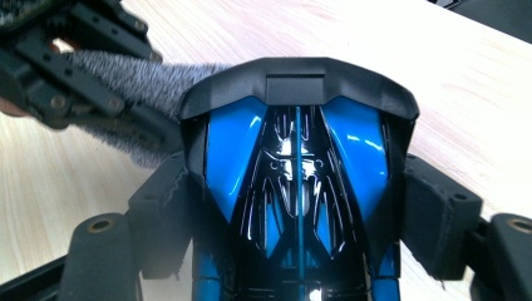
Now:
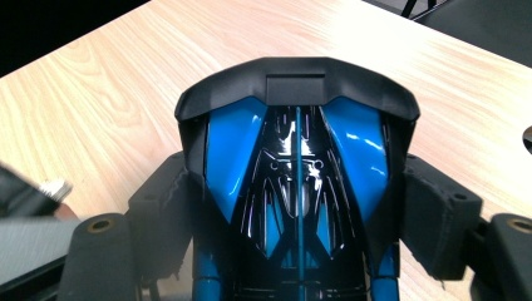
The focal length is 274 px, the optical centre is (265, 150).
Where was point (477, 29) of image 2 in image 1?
[504, 27]
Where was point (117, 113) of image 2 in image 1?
hidden
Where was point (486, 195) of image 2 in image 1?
[514, 187]
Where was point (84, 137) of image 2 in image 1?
hidden
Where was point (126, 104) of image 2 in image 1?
hidden
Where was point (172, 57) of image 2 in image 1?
[189, 32]
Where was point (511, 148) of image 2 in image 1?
out of view
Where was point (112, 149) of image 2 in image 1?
hidden
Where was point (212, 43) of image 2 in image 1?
[231, 21]
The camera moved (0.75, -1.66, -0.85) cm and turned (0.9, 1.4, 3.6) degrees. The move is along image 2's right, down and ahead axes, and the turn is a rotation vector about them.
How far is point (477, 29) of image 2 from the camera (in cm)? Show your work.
Match in image 1: (504, 27)
Lens distortion: small
Corrected for the turn = (504, 27) rotated by (-0.9, -1.4, -3.6) degrees = (483, 20)
Parallax in y = 20 − 29 = -9 px, too small to triangulate
Depth by eye ≈ 68.2 cm
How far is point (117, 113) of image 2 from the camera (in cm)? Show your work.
Match in image 1: hidden, so can't triangulate
Depth by eye ≈ 32.6 cm
